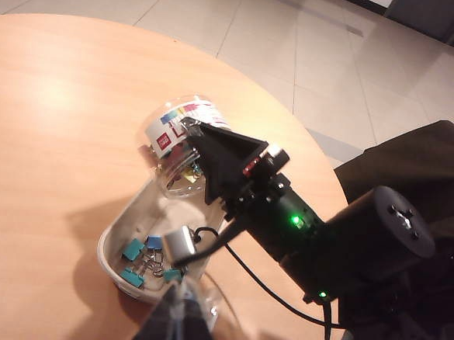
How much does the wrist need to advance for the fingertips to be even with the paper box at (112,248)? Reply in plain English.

About 22.8 cm, forward only.

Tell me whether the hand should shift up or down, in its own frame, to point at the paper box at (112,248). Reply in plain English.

The gripper should go down.

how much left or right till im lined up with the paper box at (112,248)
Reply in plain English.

Something like 10.4 cm left.

